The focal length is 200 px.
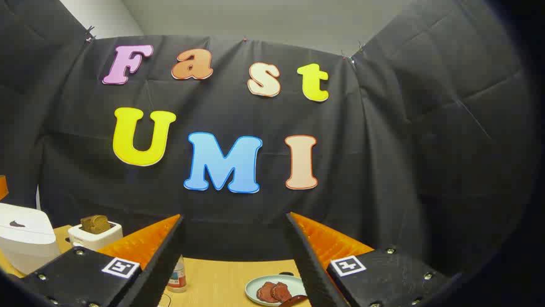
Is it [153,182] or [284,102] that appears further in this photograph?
[284,102]

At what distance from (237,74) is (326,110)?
55.5 cm

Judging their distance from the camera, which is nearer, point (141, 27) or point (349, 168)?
point (349, 168)

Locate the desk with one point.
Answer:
[214,291]

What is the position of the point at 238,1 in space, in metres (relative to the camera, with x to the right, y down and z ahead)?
(-0.264, -1.822, 1.528)

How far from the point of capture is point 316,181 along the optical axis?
0.989 metres

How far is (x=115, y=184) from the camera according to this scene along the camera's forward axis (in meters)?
0.729

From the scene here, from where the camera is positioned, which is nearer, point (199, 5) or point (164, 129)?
point (164, 129)

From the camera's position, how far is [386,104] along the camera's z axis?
2.991 ft

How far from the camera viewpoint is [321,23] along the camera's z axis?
1778mm

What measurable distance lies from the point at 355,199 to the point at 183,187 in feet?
2.690

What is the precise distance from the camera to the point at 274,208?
91.2 cm

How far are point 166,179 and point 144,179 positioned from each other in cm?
10.9

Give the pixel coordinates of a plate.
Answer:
(252, 290)

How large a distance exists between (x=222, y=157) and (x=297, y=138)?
388 mm

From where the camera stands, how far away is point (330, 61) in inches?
49.45

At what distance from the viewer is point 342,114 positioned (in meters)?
1.099

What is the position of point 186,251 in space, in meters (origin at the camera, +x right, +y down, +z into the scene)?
(-0.366, 0.533, 0.769)

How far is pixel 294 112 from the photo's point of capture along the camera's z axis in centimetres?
105.1
